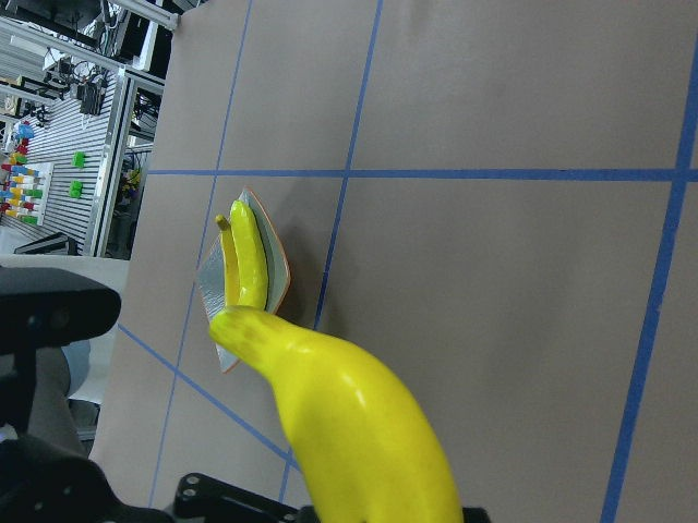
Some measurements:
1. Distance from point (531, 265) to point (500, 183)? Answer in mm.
About 91 millimeters apart.
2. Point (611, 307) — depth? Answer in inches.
Looks like 16.0 inches.
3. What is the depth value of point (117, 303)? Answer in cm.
Somewhere near 20.0 centimeters.
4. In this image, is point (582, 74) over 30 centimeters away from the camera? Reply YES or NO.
YES
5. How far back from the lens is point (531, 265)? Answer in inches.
Point (531, 265) sits about 18.3 inches away.
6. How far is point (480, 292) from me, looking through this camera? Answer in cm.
The camera is 50.1 centimeters from point (480, 292).
